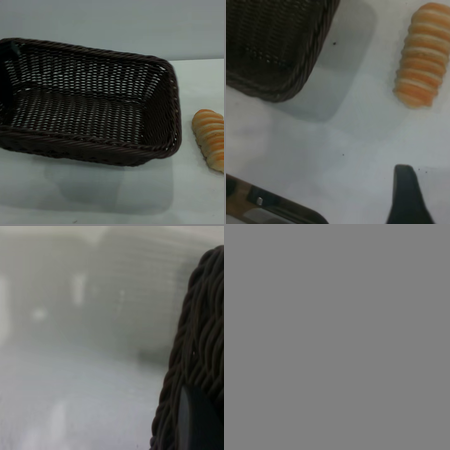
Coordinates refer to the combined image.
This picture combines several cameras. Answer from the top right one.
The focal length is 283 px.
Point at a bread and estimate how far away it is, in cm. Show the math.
Position in the image: (425, 54)
Opposite edges: (402, 49), (448, 62)
Span in the image = √((448 - 402)² + (62 - 49)²) = 48 px
Physical span ≈ 6.3 cm
Depth = focal length × physical span / span in the image = 283 × 6.3 / 48 = 37.1 cm
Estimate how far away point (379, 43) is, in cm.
43.4
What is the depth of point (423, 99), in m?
0.37
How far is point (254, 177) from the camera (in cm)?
42.6
